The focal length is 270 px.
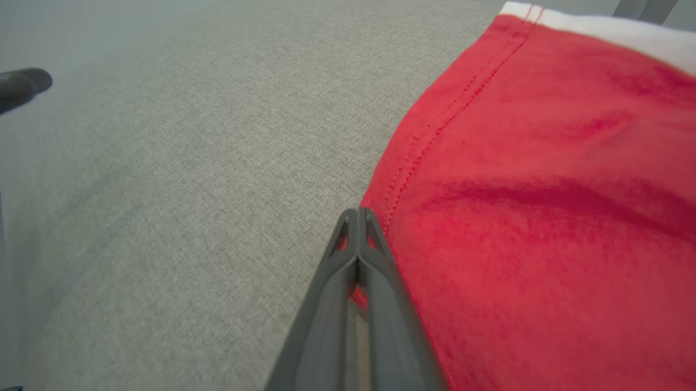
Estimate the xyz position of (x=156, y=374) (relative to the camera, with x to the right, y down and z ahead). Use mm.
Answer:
(-85, 79, 114)

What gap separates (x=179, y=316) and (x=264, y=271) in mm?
46

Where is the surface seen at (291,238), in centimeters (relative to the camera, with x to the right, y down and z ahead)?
(-2.8, 2.1, 13.4)

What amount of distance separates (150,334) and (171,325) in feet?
0.038

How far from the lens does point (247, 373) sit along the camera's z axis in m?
0.106

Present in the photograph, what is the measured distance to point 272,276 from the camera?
0.413 feet

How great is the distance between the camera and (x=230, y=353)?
0.112 metres

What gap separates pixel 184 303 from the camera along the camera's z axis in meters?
0.126

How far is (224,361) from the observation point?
11.1 cm

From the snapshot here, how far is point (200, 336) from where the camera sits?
4.65 inches

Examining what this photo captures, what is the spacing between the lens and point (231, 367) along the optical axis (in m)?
0.109

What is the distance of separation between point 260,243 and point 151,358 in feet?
0.231

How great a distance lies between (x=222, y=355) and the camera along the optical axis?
0.112m

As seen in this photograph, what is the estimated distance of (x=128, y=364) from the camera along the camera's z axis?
12.1 centimetres

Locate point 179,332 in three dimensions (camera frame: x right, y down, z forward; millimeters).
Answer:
(-78, 63, 121)
